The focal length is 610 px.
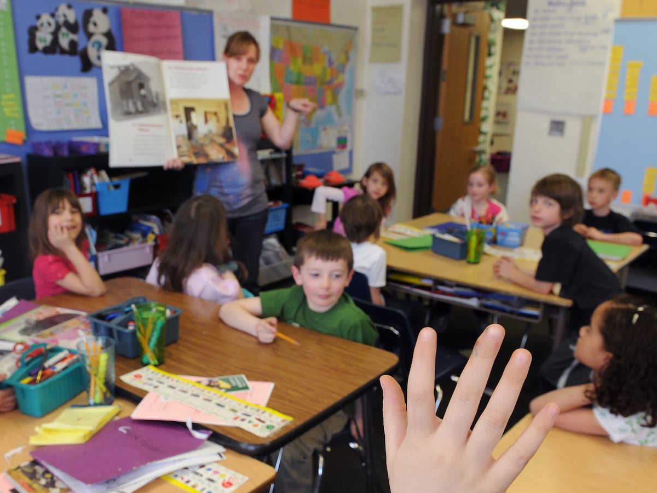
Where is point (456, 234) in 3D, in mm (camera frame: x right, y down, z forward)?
(666, -64, 3232)

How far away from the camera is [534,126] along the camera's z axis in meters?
5.04

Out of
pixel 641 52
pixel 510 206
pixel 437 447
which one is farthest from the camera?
pixel 510 206

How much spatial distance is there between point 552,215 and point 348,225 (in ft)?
2.97

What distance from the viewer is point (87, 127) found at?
3609mm

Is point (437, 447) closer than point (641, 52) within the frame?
Yes

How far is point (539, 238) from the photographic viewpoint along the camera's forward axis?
11.5ft

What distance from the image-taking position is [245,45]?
3.01 metres

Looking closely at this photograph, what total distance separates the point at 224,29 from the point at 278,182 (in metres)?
1.17

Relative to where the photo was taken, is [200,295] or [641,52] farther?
[641,52]

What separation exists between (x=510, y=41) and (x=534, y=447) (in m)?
8.44

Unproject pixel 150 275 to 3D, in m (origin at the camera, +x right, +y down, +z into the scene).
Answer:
(-0.71, 0.12, 2.42)

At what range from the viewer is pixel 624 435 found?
4.80 ft

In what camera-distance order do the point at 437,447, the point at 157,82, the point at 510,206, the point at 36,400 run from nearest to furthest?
the point at 437,447 → the point at 36,400 → the point at 157,82 → the point at 510,206

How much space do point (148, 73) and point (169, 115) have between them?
0.24 meters

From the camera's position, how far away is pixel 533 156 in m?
5.08

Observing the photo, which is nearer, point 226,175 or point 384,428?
point 384,428

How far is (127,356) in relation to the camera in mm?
1651

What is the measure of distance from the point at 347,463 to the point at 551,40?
3.88 m

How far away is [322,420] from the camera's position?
1401 mm

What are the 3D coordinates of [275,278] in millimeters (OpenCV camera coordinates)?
(-400, 239, 4545)

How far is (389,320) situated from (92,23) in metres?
2.64

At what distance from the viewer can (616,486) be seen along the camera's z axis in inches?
51.7
